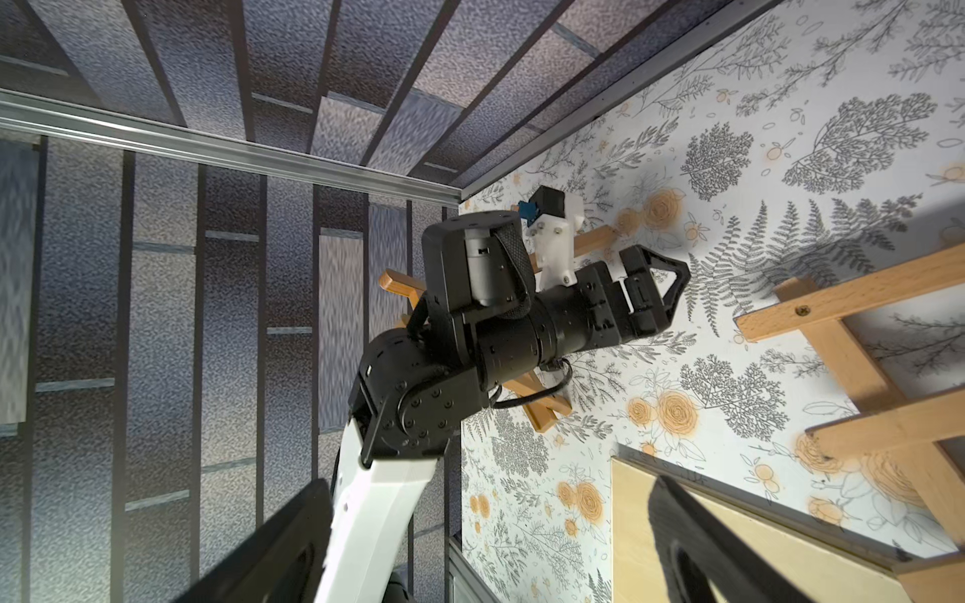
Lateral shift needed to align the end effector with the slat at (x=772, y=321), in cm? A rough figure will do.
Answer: 20 cm to the right
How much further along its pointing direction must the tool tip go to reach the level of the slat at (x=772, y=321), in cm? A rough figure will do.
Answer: 15 cm
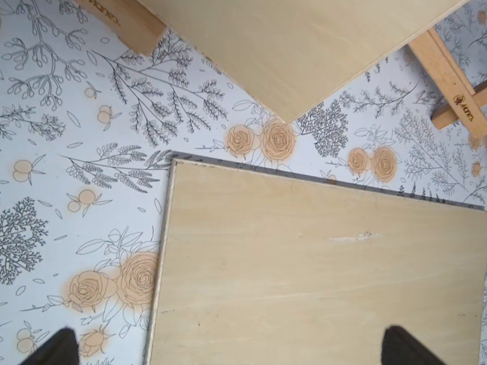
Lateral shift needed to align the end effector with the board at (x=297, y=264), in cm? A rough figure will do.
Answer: 7 cm to the right
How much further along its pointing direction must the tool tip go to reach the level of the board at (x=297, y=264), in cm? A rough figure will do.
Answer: 18 cm
